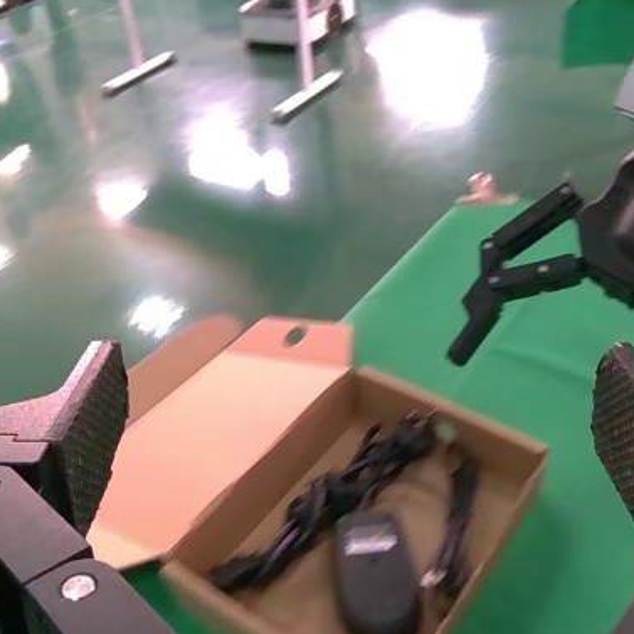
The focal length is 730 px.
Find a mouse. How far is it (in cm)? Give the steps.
Pixel: (377, 569)
Edges: (334, 583), (418, 575)
Apparent span = √((418 − 334)² + (583 − 575)²) = 84 px
Physical span ≈ 5.7 cm
Depth = focal length × physical span ÷ apparent span = 730 × 5.7 ÷ 84 = 49.5 cm
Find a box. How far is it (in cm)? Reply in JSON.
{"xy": [500, 451], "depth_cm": 57.9}
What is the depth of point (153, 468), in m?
0.619
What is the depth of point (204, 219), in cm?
264.1
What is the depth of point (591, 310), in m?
0.762
